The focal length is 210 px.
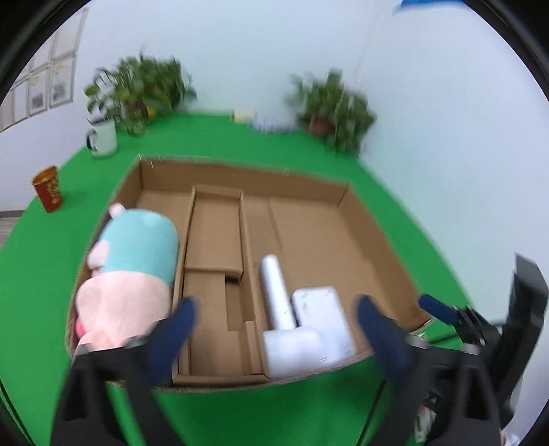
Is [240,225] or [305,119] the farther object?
[305,119]

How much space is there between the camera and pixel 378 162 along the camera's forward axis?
0.940m

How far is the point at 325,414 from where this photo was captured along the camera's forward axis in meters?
0.198

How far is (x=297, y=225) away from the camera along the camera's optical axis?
456mm

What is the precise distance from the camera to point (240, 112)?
110.5cm

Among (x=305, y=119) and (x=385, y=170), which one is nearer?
(x=385, y=170)

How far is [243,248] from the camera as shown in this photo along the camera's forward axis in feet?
0.952

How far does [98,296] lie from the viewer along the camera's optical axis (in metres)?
0.137

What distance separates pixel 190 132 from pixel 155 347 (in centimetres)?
92.4

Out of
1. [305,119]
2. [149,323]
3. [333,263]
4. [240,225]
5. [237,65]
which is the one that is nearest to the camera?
[149,323]

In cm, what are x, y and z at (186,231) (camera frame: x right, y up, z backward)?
(-12.0, 0.9, -26.9)

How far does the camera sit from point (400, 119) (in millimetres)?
753

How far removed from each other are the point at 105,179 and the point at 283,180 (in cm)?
48.5

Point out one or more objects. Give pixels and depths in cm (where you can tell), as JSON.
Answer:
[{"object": "plush toy", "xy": [132, 271], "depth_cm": 17.0}, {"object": "white case", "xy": [323, 319], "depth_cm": 26.5}, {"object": "box", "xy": [364, 220], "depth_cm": 44.7}, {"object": "cardboard insert", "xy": [214, 230], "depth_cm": 31.0}, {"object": "red cup", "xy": [48, 194]}, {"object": "mug", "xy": [103, 139]}]

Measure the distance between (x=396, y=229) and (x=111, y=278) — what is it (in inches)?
28.73

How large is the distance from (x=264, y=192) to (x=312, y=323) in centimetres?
31.9

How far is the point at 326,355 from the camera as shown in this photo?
0.731 ft

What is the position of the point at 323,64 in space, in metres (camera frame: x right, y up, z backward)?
(0.295, 1.055, -0.935)
